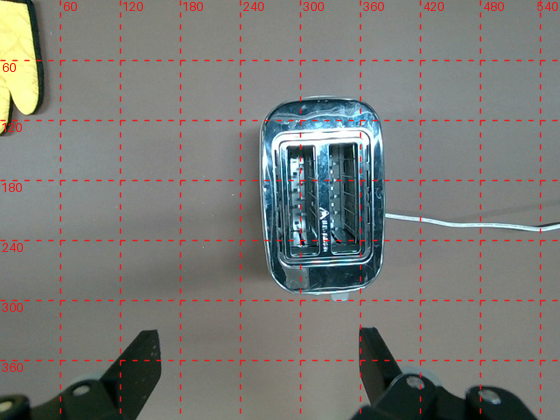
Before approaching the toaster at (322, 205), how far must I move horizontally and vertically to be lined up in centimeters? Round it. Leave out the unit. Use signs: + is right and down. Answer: (+6, -4)
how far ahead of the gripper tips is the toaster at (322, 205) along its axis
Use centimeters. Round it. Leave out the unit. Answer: 26
